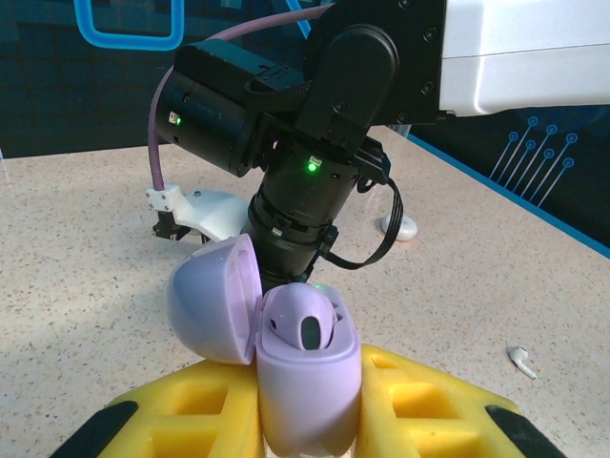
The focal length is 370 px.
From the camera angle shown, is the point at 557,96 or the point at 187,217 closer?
the point at 557,96

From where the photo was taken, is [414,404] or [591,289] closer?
[414,404]

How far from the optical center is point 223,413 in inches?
2.49

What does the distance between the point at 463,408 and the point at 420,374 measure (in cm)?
1.1

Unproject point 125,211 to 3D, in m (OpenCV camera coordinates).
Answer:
(-0.216, -0.021, 0.443)

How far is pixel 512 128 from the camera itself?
725 millimetres

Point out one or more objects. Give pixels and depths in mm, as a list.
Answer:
- white earbud [519, 359]: 370 mm

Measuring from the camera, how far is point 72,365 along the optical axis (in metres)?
0.283

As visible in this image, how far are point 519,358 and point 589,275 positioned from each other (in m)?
0.271

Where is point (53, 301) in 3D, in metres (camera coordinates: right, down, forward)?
(-0.222, 0.065, 0.324)

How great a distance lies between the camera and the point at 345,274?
0.433 metres

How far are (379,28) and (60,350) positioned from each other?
0.320 metres

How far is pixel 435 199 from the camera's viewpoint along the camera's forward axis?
63.2 cm

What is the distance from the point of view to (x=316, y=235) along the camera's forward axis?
0.831ft

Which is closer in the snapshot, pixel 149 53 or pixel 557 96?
pixel 557 96

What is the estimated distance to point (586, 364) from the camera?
0.393 metres

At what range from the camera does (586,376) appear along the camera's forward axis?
0.380 meters

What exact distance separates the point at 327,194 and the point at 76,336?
24.4 centimetres
